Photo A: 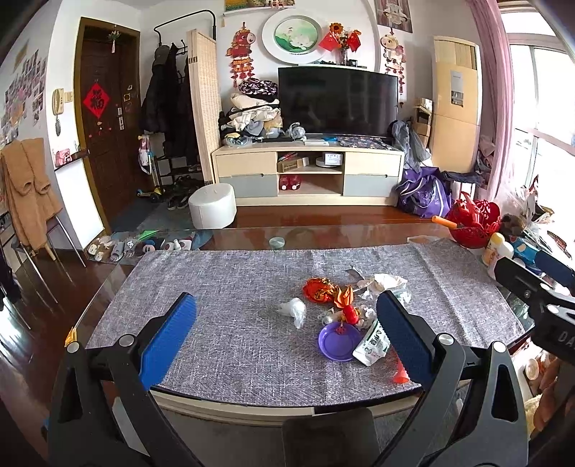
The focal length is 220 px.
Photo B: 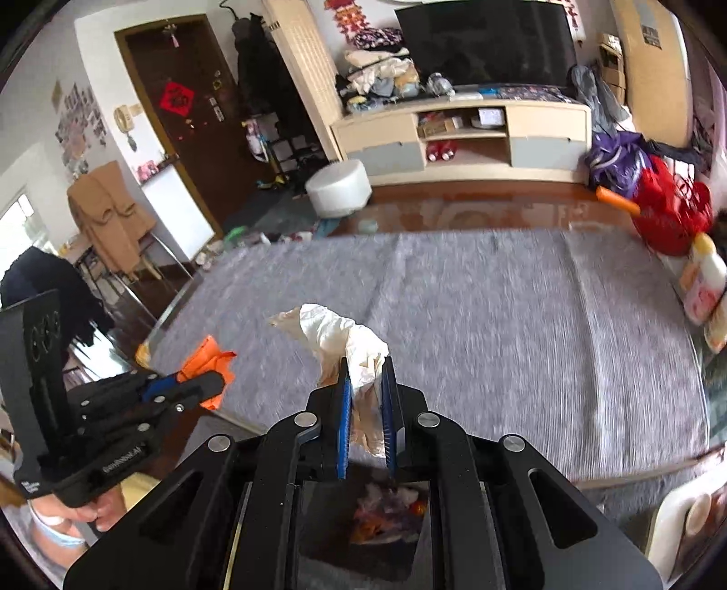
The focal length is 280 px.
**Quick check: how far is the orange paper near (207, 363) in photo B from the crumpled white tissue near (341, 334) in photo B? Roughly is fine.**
It's about 106 mm.

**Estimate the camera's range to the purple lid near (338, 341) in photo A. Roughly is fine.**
345 mm from the camera.

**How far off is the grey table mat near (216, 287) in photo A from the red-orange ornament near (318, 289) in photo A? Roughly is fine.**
It comes to 230 mm.

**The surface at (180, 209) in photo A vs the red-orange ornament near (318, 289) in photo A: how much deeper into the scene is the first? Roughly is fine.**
That's about 1334 mm.

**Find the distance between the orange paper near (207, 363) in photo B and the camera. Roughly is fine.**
About 165 mm from the camera.

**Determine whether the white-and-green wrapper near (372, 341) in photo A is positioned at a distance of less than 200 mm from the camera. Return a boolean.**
False

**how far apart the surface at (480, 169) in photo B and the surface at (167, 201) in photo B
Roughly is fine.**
roughly 1926 mm

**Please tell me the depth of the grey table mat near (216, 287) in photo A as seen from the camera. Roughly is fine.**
That's 475 mm.

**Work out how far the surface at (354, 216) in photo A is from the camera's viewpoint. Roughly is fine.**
1585 mm from the camera.

